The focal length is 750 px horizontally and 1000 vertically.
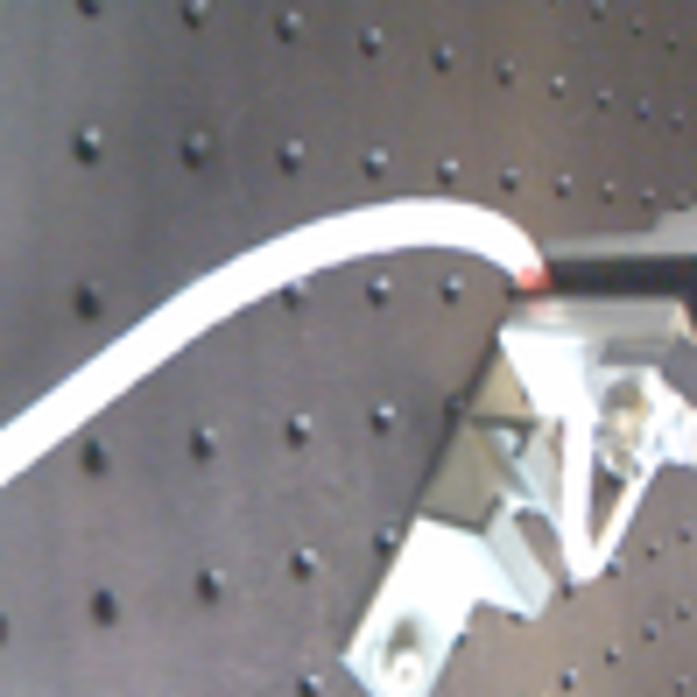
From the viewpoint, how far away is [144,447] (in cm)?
16.0

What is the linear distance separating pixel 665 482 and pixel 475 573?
113 mm

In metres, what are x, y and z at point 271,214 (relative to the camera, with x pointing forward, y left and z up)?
(0.177, 0.018, 0.024)

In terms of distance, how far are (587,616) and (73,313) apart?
0.184 metres

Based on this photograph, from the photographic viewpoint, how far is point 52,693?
14.8 centimetres

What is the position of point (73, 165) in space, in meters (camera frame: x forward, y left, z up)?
(0.151, 0.059, 0.029)

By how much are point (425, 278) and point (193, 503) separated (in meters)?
0.078

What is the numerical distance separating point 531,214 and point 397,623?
0.102 m

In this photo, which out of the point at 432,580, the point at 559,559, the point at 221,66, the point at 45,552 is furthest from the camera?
the point at 559,559

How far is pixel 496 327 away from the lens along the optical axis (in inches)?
8.58

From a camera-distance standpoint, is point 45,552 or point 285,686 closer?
point 45,552

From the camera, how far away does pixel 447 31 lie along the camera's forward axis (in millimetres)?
207

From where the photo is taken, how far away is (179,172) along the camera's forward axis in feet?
0.539

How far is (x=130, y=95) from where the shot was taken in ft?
0.516

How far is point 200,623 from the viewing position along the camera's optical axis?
167mm

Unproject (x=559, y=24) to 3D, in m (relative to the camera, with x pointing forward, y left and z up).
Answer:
(0.235, -0.070, 0.081)

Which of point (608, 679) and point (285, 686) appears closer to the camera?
point (285, 686)

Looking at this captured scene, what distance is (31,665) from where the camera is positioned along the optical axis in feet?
0.477

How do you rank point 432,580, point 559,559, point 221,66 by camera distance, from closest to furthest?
point 221,66 < point 432,580 < point 559,559

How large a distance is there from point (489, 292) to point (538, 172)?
0.121 ft

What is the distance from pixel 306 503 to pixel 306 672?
0.033 meters

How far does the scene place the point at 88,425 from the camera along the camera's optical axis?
0.502 feet

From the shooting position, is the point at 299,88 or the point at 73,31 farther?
the point at 299,88
